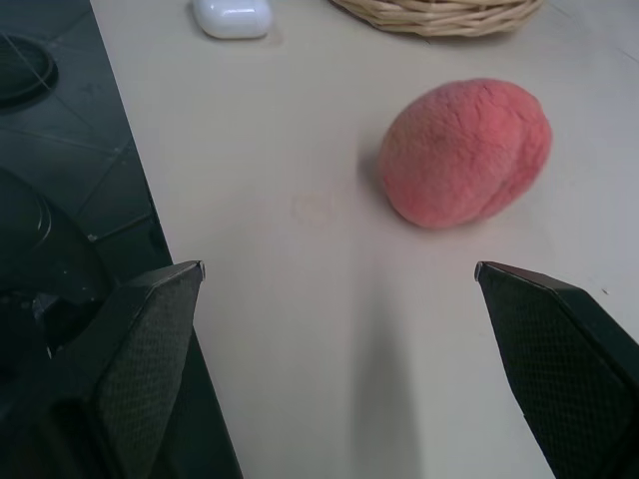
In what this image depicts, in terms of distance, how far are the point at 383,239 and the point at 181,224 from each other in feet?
0.290

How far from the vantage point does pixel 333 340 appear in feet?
0.472

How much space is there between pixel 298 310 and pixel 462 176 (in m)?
0.080

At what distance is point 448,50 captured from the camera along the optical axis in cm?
28.8

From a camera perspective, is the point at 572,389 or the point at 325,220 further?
the point at 325,220

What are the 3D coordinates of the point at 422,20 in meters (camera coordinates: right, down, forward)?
(0.073, -0.147, 0.263)

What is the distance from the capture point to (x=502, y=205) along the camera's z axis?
6.51 inches

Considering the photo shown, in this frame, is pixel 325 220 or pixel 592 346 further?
pixel 325 220

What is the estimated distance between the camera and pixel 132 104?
0.228 metres

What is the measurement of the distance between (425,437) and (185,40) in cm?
25.8

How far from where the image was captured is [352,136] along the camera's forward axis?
0.217m

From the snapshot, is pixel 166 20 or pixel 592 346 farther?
pixel 166 20

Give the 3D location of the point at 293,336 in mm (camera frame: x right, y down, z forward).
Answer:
(-8, 35, 143)

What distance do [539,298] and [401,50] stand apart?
0.250m

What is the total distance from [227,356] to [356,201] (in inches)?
3.68

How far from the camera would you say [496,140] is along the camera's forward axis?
0.468 ft

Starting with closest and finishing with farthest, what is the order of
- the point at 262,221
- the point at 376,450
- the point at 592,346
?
the point at 592,346
the point at 376,450
the point at 262,221

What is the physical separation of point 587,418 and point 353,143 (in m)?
0.173

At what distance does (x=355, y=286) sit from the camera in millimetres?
159

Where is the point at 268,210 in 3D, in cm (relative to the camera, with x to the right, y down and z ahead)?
(-2.1, -1.3, 17.8)

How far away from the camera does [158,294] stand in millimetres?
73

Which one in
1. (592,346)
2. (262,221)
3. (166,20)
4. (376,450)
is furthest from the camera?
(166,20)

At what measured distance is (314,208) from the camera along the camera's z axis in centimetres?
18.2
